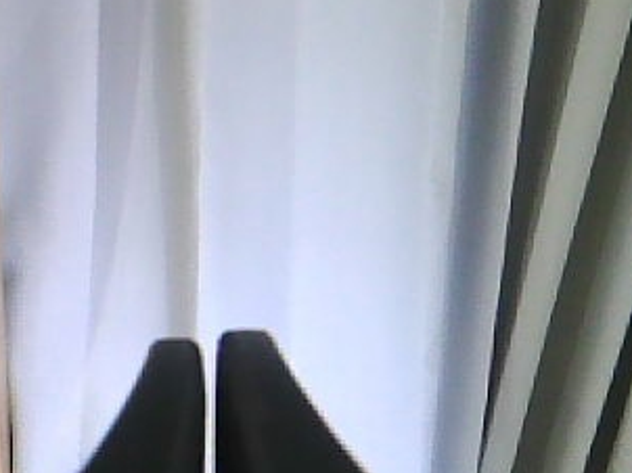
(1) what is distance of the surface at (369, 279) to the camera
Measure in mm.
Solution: 949
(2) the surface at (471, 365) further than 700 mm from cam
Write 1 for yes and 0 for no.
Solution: 1
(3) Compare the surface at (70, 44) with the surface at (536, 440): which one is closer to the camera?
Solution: surface at (70, 44)
